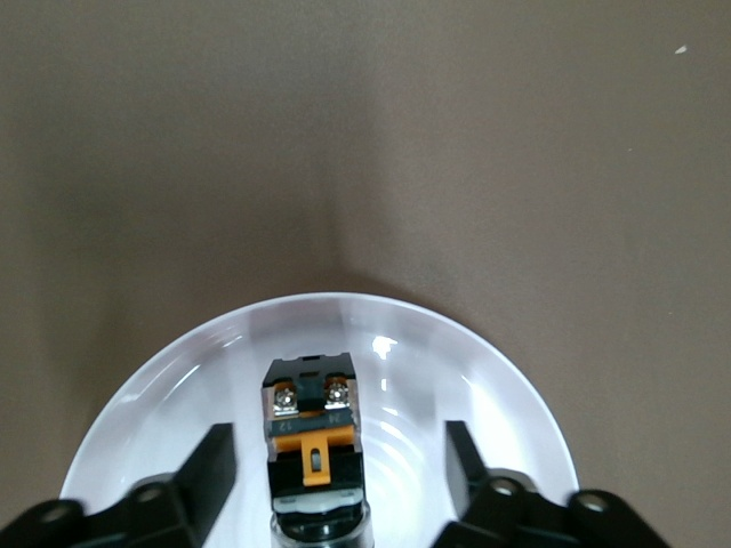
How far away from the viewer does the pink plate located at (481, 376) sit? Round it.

16 cm.

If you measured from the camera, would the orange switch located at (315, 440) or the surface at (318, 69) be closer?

The orange switch located at (315, 440).

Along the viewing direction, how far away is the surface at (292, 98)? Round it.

16 cm.

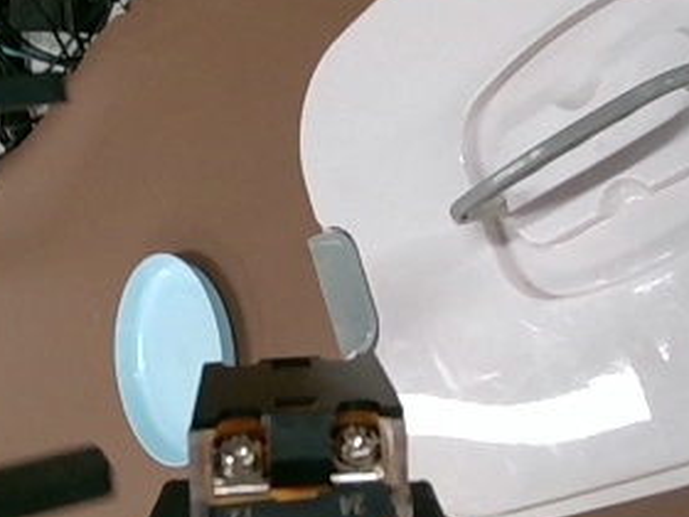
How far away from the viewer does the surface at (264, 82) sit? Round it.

75 cm.

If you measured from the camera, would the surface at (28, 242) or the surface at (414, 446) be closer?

The surface at (414, 446).

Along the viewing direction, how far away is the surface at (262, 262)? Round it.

76 cm.

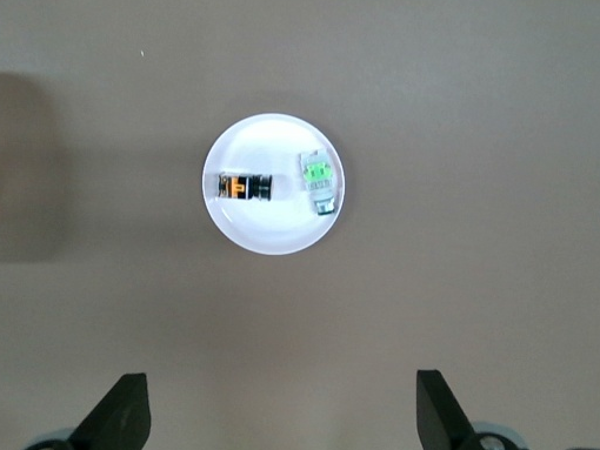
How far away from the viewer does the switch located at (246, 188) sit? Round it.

57 cm.

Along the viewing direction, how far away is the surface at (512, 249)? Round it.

62 cm.

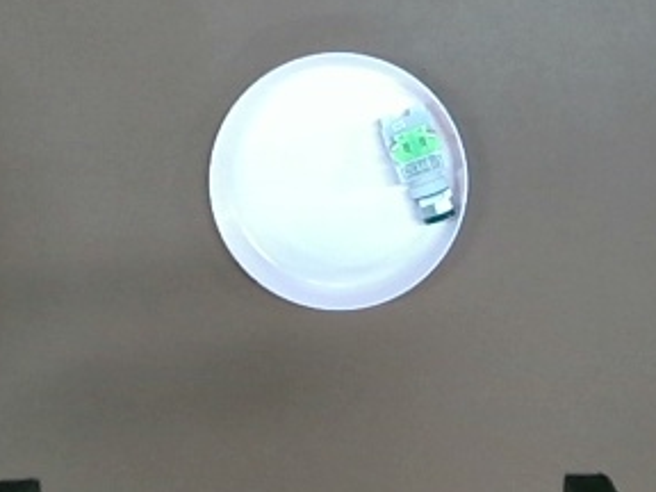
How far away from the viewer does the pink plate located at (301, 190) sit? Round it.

64 cm.

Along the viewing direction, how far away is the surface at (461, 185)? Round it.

63 cm.

